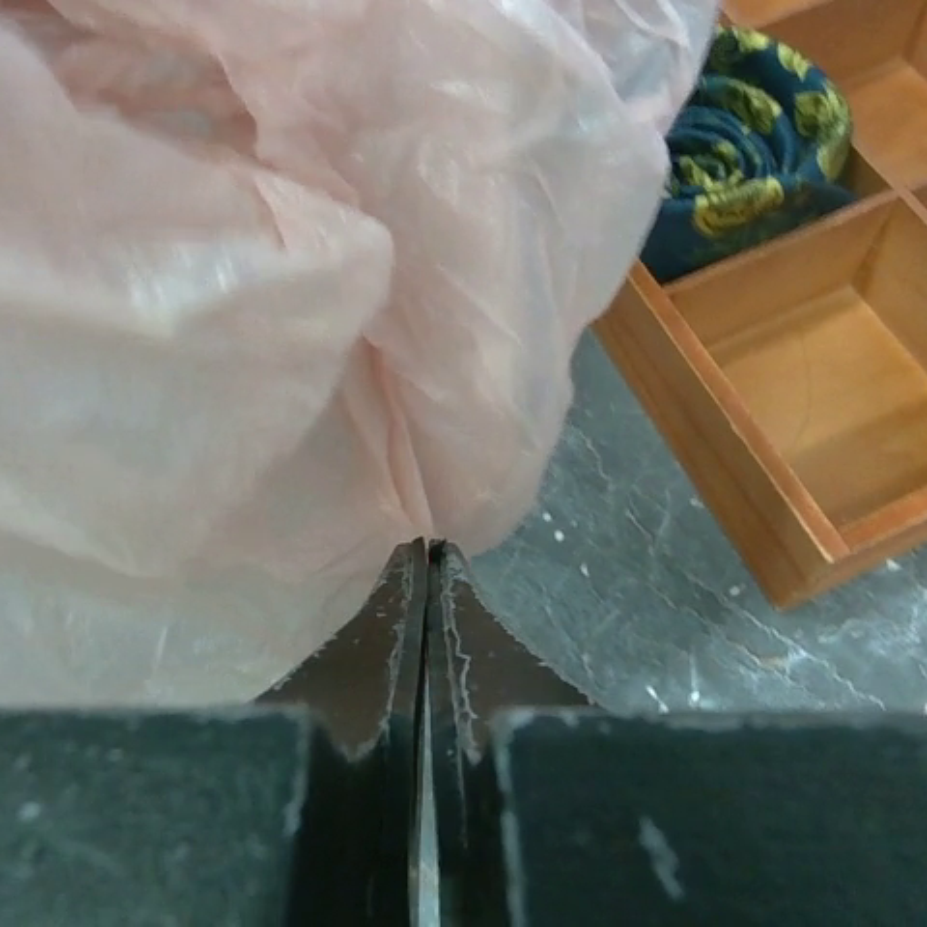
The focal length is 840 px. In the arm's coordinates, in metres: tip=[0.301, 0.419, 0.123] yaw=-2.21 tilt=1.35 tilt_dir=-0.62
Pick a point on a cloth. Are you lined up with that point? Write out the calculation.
Cloth: pixel (761, 126)
Going straight down, the gripper lands at: (455, 690)
Gap right in the picture: about 0.104 m
Gap up in the picture: about 0.171 m
Picture right, in the arm's axes = (cos(yaw), sin(yaw)) = (cos(-2.21), sin(-2.21)) = (-0.597, -0.803)
Picture up, in the arm's axes = (-sin(yaw), cos(yaw)) = (0.803, -0.597)
Move = gap right * picture right + gap up * picture up = 0.104 * (-0.597, -0.803) + 0.171 * (0.803, -0.597) = (0.075, -0.186) m
New position = tip + move = (0.301, 0.419) + (0.075, -0.186) = (0.376, 0.233) m
Length of the move = sqrt(0.075^2 + (-0.186)^2) = 0.201 m
Lined up (within 0.02 m)? 0.201 >= 0.02, so no
